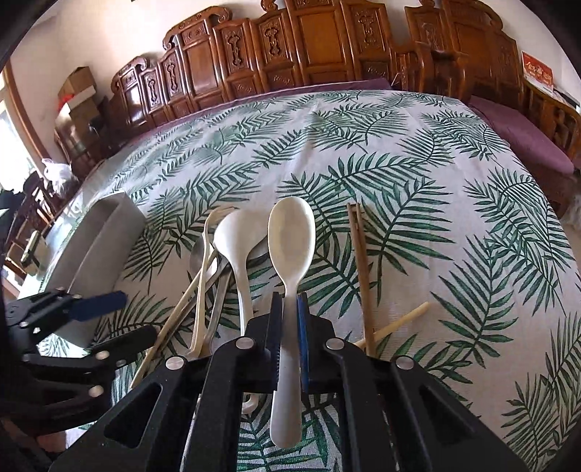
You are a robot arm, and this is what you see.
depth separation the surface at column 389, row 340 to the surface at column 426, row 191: 6.9 centimeters
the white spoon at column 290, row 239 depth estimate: 14.7 centimeters
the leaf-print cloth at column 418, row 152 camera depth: 23.5 centimeters
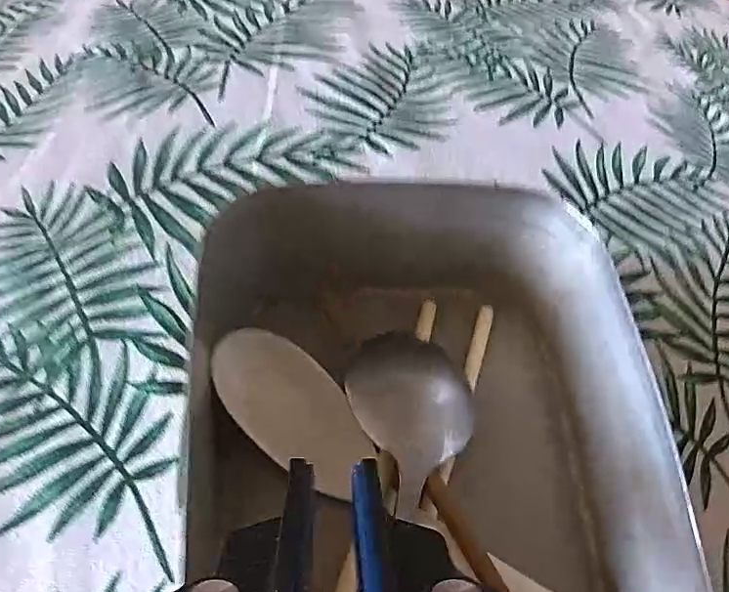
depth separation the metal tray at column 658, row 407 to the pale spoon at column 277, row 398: 2.9 centimeters
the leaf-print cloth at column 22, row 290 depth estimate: 21.0 centimeters
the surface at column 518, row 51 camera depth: 35.3 centimeters
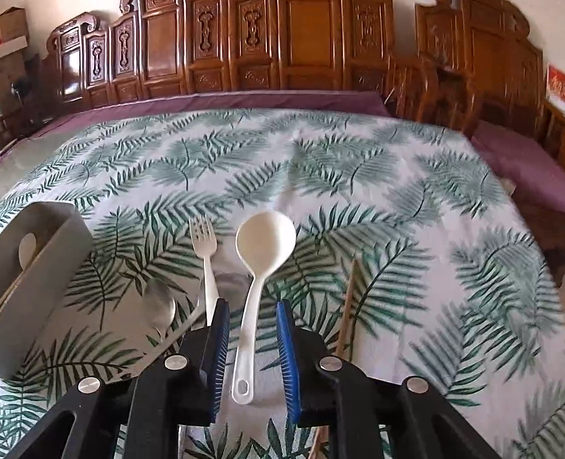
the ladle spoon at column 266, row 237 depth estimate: 25.8 centimeters
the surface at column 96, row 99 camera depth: 124.6 centimeters
